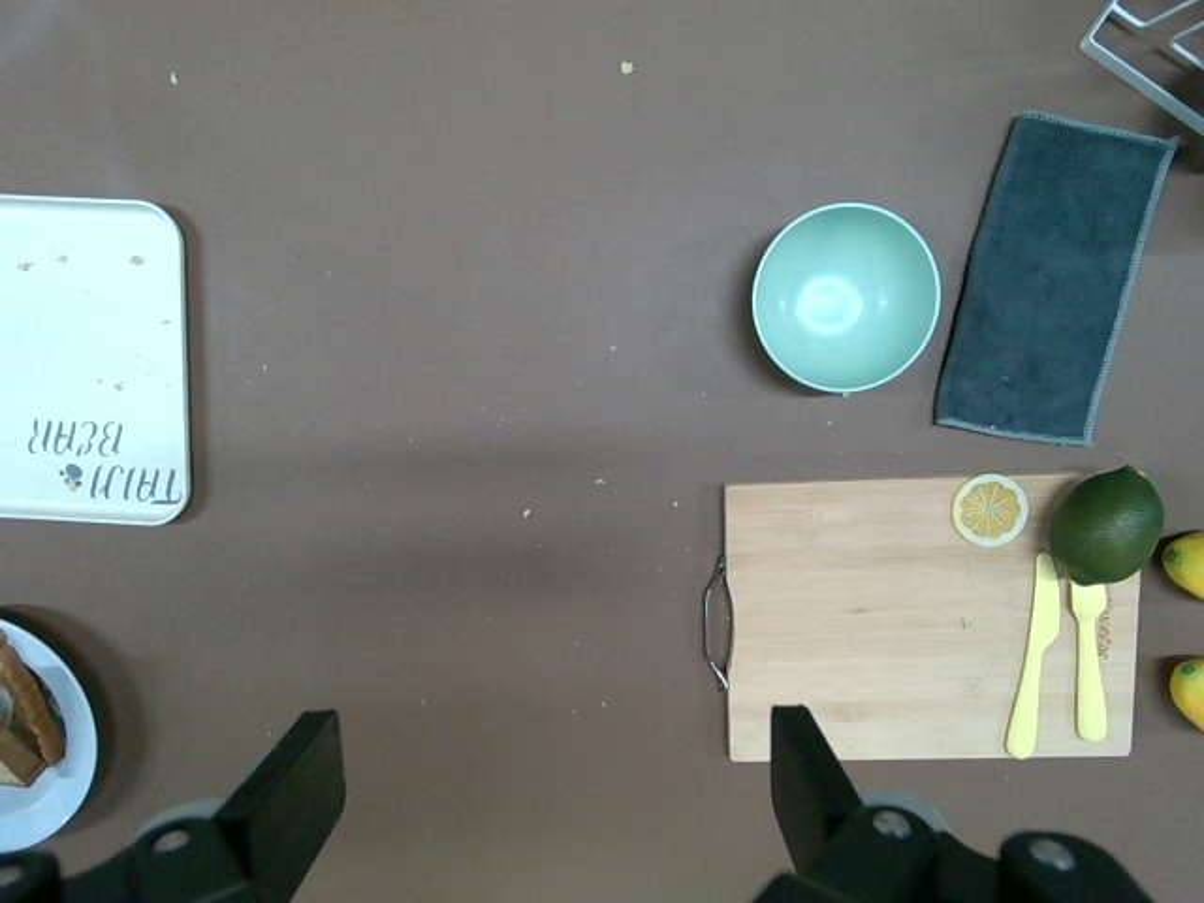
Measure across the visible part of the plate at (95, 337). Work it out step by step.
True size ≈ 26.6 cm
Edge pixels: (95, 200), (95, 522)
Apparent size = 522 - 200 = 322 px
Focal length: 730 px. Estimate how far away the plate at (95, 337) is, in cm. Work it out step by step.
Distance = focal length × true size / apparent size = 730 × 26.6 / 322 = 60.3 cm
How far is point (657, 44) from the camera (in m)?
0.545
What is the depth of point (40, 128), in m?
0.578
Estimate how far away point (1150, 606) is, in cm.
58.1
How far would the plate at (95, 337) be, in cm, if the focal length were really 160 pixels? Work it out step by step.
Distance = focal length × true size / apparent size = 160 × 26.6 / 322 = 13.2 cm
